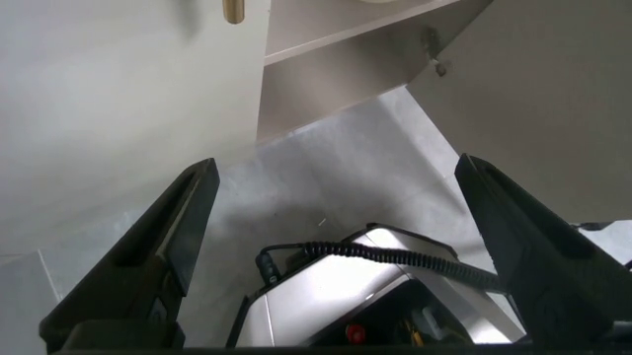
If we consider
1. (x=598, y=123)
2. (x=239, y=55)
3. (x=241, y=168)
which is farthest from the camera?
(x=241, y=168)

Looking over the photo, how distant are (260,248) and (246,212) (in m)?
0.081

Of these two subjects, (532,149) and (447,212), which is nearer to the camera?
(532,149)

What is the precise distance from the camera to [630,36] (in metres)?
0.387

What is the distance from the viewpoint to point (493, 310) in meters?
0.534

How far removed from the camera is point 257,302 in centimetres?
45.3

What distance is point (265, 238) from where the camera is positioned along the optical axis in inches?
27.15

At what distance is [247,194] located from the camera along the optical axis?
695mm

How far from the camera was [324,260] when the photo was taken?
1.558ft

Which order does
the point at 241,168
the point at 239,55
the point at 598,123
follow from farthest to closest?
the point at 241,168 > the point at 598,123 > the point at 239,55

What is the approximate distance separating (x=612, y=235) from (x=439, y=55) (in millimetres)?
717

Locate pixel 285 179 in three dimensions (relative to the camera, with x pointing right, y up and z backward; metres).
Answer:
(-0.066, 0.005, -0.723)

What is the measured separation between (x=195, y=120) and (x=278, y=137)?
367mm

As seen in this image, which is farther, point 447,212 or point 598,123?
point 447,212

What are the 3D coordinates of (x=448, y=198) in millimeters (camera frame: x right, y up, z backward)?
(329, -41, -792)

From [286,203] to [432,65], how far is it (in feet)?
1.355

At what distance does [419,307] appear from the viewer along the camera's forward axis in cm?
51.4

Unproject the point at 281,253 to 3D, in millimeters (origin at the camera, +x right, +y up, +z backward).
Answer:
(-52, -112, -504)

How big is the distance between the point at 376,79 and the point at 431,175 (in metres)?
0.269

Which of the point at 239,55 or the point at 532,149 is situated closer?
the point at 239,55

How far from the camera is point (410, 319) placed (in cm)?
51.7

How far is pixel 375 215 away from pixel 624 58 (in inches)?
19.33

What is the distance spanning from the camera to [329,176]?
75.0 centimetres
